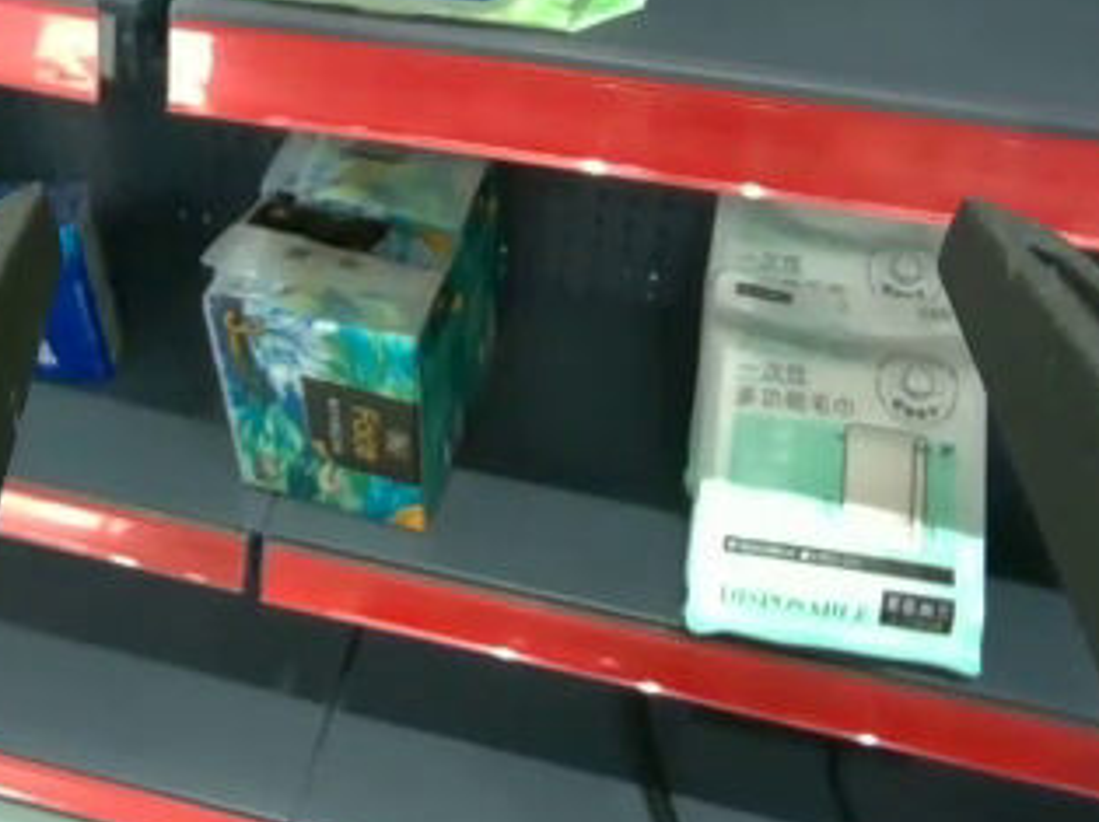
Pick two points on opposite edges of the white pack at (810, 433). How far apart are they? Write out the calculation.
Actual size ≈ 17.5 cm
Edge pixels: (694, 421), (986, 452)
Size in pixels = √((986 - 694)² + (452 - 421)²) = 294 px
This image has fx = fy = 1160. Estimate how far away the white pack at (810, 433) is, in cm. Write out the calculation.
Depth = focal length × actual size / size in pixels = 1160 × 17.5 / 294 = 69.0 cm
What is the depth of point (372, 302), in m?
0.631
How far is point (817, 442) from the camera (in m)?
0.704
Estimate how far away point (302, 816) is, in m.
0.930
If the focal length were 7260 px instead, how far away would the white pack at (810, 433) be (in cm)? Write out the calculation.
Depth = focal length × actual size / size in pixels = 7260 × 17.5 / 294 = 432.1 cm
